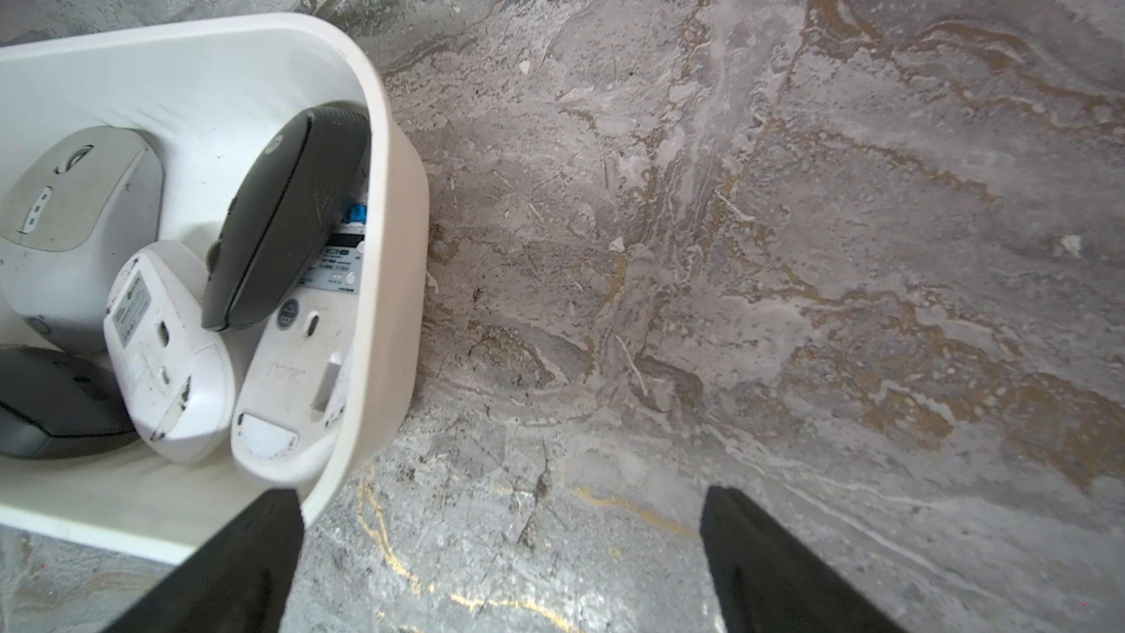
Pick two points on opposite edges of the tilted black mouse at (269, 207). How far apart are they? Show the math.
Actual size ≈ 3.9 cm
Edge pixels: (240, 187), (324, 245)
Size in the image = √((324 - 240)² + (245 - 187)²) = 102 px
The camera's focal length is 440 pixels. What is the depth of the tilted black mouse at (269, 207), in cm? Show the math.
Depth = focal length × actual size / size in the image = 440 × 3.9 / 102 = 16.8 cm
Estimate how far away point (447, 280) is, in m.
0.20
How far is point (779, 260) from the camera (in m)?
0.17
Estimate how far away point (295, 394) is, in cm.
15.8
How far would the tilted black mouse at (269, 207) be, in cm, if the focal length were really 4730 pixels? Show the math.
Depth = focal length × actual size / size in the image = 4730 × 3.9 / 102 = 180.9 cm
